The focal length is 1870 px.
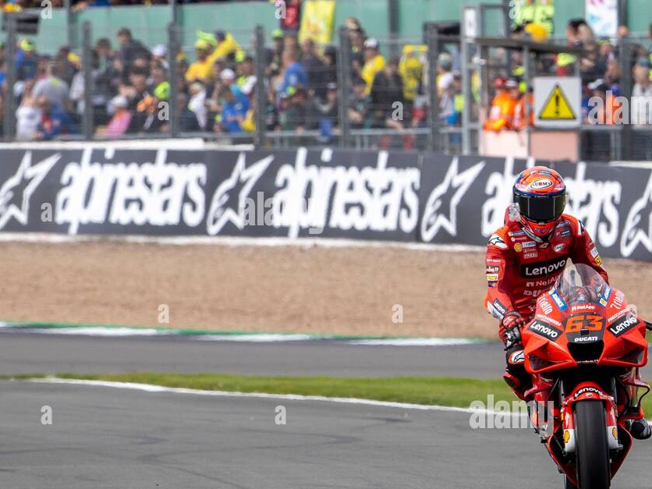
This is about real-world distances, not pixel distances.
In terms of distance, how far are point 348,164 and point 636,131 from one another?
161 inches

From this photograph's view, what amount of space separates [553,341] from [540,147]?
1369cm

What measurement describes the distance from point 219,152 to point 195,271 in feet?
7.15

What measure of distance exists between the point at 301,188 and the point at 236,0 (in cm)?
521

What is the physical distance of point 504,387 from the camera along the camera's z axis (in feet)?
48.8

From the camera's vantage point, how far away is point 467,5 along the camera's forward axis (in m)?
23.4

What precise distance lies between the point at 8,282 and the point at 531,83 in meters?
6.76

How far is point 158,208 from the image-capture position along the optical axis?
2508 cm

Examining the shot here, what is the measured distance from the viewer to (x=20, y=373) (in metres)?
16.3

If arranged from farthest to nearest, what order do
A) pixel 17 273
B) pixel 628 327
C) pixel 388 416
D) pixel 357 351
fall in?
pixel 17 273 → pixel 357 351 → pixel 388 416 → pixel 628 327

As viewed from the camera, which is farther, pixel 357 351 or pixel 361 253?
pixel 361 253

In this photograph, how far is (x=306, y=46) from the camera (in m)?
24.4

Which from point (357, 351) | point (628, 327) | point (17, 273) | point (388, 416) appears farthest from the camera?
point (17, 273)

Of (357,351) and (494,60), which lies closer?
(357,351)

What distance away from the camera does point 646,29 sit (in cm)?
2465

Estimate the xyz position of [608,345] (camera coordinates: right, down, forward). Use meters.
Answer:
(1.30, 0.46, 8.64)

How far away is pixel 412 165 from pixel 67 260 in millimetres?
4624

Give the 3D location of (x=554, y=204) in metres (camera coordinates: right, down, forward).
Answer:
(1.15, -0.20, 9.43)

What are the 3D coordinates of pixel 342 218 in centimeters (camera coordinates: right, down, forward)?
(21, -33, 2397)

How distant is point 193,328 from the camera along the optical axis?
64.5 feet

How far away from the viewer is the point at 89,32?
82.8 feet

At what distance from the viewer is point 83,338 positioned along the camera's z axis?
18944mm

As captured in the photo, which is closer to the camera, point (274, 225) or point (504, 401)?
point (504, 401)
